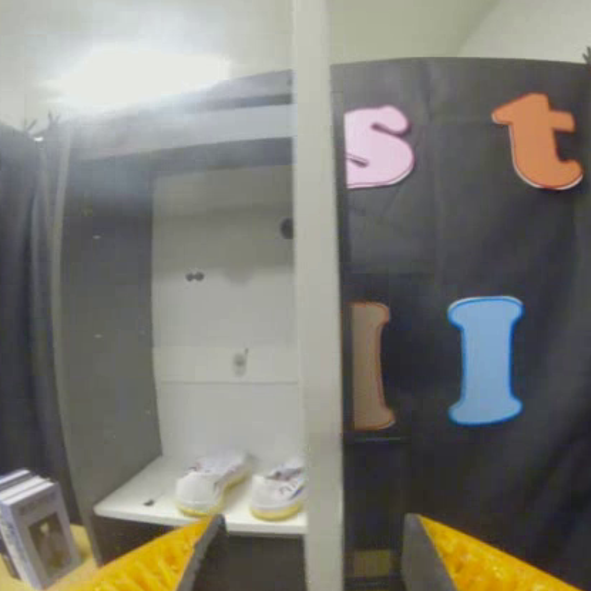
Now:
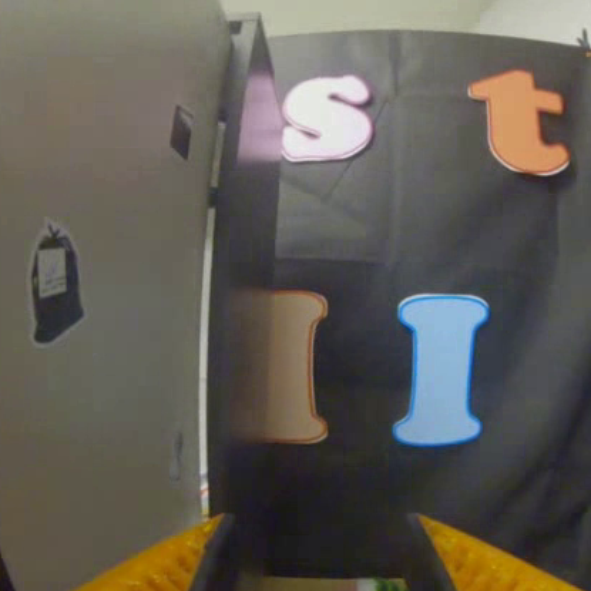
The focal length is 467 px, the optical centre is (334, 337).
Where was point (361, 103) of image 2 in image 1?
[400, 131]
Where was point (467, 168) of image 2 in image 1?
[497, 186]
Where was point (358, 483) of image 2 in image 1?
[423, 460]
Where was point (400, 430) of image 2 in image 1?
[455, 413]
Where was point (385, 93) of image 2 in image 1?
[421, 121]
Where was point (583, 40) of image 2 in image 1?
[588, 57]
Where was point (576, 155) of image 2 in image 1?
[588, 168]
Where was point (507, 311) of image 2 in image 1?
[538, 307]
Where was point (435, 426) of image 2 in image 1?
[483, 408]
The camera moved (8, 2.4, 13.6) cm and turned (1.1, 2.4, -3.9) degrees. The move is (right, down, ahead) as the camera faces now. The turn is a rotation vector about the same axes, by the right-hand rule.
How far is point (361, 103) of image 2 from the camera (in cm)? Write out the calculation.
In image 1: (400, 131)
Lens distortion: too large to triangulate
Depth ≈ 72.5 cm
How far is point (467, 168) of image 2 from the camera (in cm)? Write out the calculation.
In image 1: (497, 186)
Lens distortion: too large to triangulate
Depth ≈ 69.0 cm
